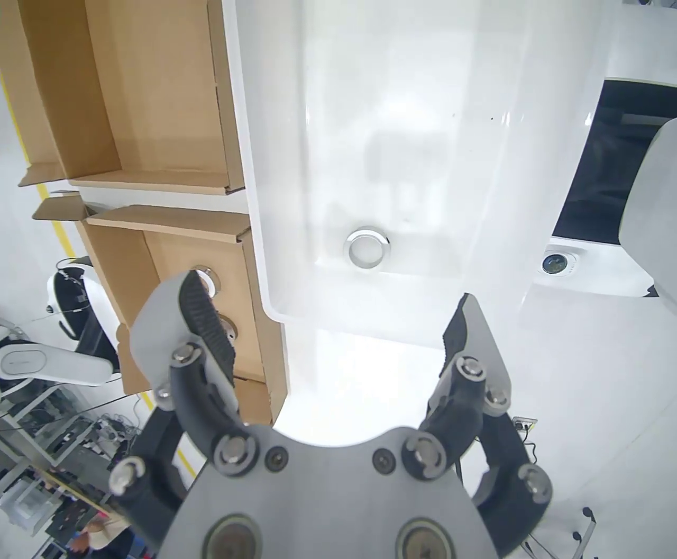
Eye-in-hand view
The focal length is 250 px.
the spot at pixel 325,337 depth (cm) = 35.9
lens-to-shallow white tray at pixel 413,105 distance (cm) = 20.5
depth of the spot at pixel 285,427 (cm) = 50.6
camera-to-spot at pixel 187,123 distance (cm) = 26.0
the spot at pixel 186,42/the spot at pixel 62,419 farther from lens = spot at pixel 62,419
